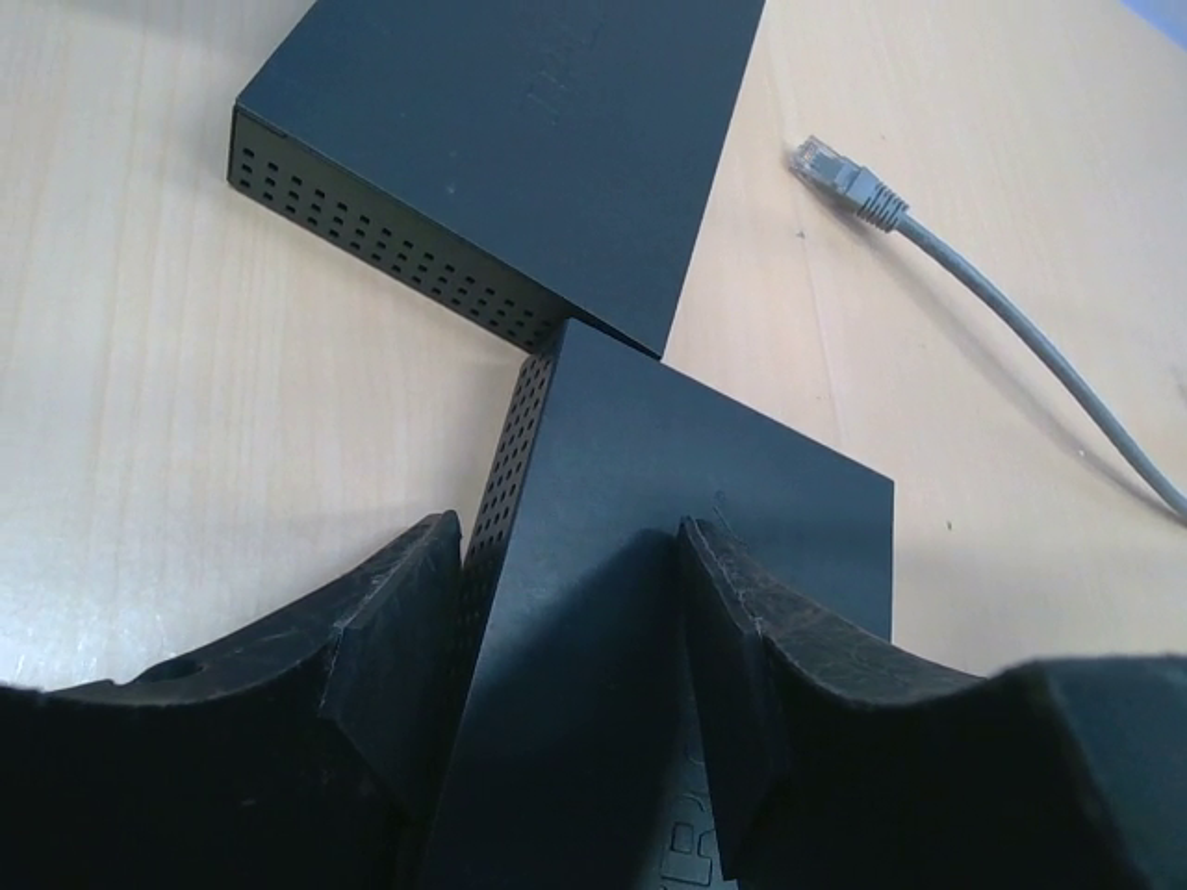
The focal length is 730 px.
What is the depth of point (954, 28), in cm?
34.1
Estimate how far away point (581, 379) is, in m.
0.15
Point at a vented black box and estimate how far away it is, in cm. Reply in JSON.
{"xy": [512, 156], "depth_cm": 15.3}
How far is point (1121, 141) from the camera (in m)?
0.40
